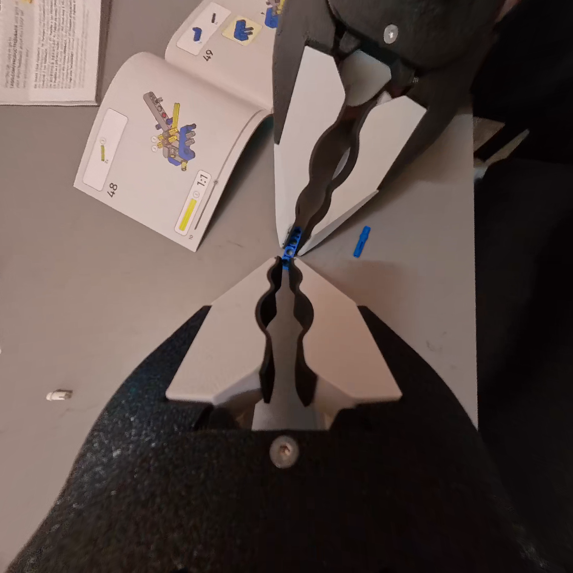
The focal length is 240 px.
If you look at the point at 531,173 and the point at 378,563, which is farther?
the point at 531,173

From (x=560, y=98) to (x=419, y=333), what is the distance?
220 millimetres

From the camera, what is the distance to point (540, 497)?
14.9 centimetres

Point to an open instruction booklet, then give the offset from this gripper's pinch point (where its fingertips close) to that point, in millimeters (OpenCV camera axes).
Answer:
[173, 139], offset (-78, -87, 14)

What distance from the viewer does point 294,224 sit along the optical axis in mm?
151

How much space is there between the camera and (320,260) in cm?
17.6

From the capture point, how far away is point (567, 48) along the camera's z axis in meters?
0.17

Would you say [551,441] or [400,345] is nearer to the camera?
[400,345]

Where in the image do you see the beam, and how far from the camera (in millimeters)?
(293, 241), 172 millimeters

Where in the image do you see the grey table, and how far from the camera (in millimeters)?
(93, 294), 167 millimeters

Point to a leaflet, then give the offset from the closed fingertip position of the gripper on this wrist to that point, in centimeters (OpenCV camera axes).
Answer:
(46, 49), offset (-18.7, -17.1, 3.5)

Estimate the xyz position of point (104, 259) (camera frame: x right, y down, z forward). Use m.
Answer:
(-0.129, -0.019, 0.171)

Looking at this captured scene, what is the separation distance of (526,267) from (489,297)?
0.119 ft

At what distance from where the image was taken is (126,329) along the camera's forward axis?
164 millimetres

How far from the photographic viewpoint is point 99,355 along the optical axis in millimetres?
161

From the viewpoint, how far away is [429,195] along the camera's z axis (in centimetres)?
18.7

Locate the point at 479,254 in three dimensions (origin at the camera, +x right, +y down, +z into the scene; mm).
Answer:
(160, -26, 199)

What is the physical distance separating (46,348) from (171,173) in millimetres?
145

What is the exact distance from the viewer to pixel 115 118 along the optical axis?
16.8 cm

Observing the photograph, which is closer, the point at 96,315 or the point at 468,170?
the point at 96,315

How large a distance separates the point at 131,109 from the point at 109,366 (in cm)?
17.7
